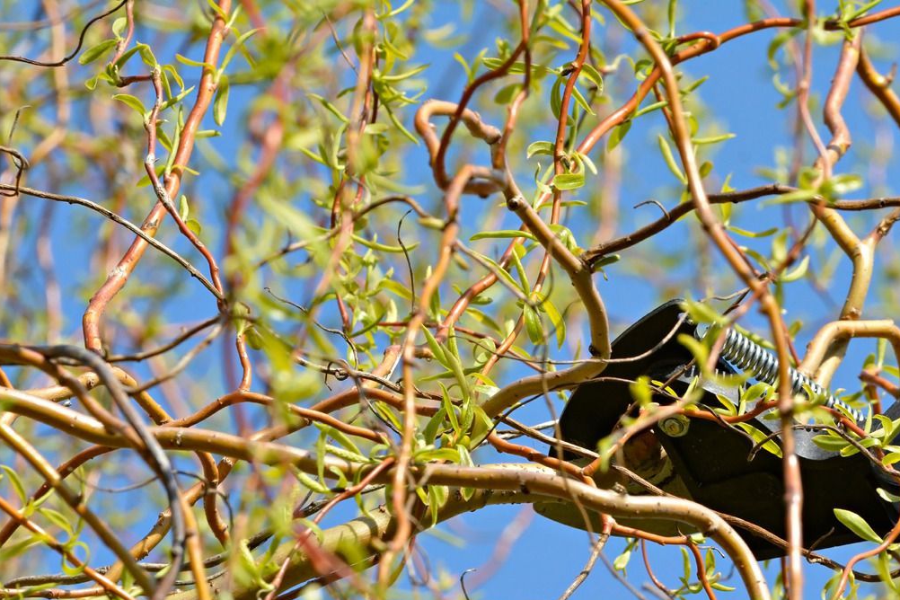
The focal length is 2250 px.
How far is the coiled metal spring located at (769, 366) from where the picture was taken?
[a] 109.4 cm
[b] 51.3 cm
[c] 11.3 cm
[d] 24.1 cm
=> [a] 109.4 cm
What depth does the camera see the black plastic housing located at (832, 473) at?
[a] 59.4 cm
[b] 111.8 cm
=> [b] 111.8 cm
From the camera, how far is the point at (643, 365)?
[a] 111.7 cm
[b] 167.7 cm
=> [a] 111.7 cm
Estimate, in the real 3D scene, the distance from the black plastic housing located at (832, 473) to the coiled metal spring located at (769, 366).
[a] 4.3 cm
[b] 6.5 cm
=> [b] 6.5 cm
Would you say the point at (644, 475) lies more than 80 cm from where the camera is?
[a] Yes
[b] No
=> [a] Yes
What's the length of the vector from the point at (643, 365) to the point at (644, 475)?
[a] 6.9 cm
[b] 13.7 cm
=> [a] 6.9 cm
